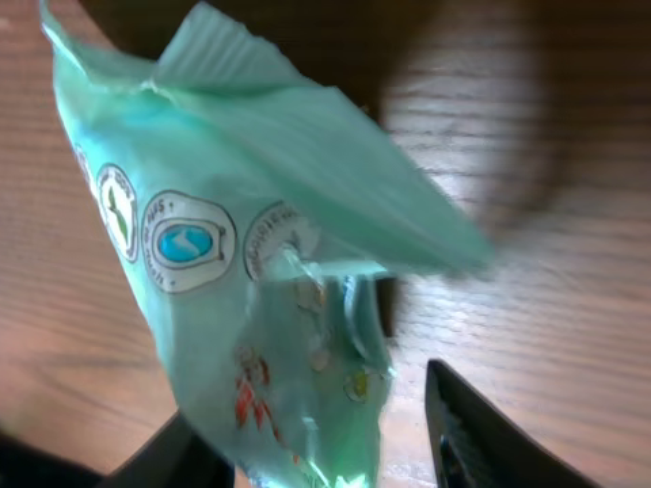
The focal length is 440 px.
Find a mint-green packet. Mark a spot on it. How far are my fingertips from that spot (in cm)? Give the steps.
Where the fingertips would meet: pixel (316, 403), depth ≈ 9.5 cm
Mint-green packet: pixel (269, 208), depth ≈ 5.4 cm
Ahead = object depth − fingertip depth = 5.4 − 9.5 = -4.1 cm
Right of the fingertips ≈ -0.6 cm
Down from the fingertips ≈ -3.9 cm
Total distance = √(ahead² + right² + down²) = √((-4.1)² + (-0.6)² + (-3.9)²) = 5.7 cm
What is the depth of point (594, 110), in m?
0.069
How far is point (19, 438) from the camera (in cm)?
34.1
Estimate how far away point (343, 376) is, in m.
0.099
